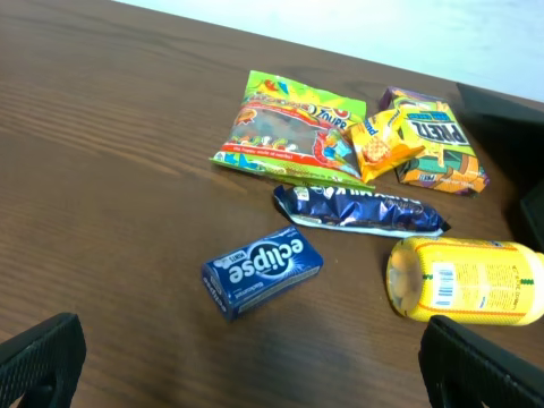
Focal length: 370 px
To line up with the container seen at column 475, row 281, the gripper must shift right.
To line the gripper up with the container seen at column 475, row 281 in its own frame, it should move 141 mm to the right and 71 mm down.
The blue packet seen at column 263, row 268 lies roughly 153 mm from the fingertips.
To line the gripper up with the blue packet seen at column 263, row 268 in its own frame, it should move 10 mm to the right and 75 mm down.
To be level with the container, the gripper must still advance 113 mm.
